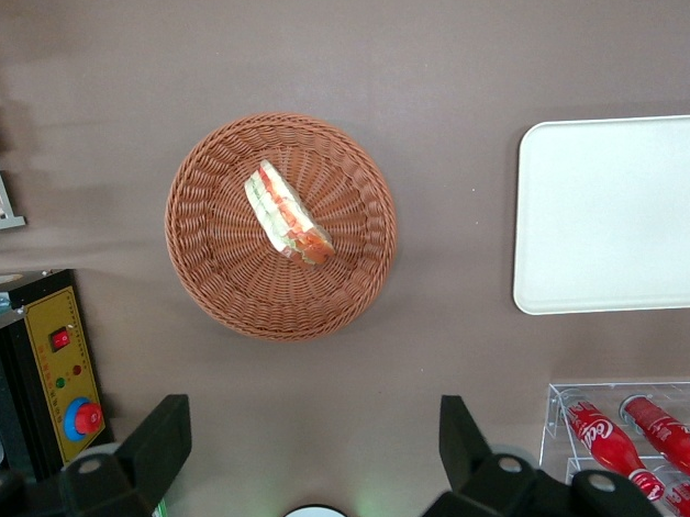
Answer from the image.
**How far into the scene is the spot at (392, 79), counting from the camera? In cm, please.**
55.0 centimetres

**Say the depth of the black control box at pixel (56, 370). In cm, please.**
55.8 centimetres

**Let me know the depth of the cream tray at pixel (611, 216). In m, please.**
0.582 metres

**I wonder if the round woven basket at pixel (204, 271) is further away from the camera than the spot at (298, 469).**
no

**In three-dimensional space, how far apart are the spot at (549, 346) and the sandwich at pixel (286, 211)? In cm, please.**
44.0 centimetres

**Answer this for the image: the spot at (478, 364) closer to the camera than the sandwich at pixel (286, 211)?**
no

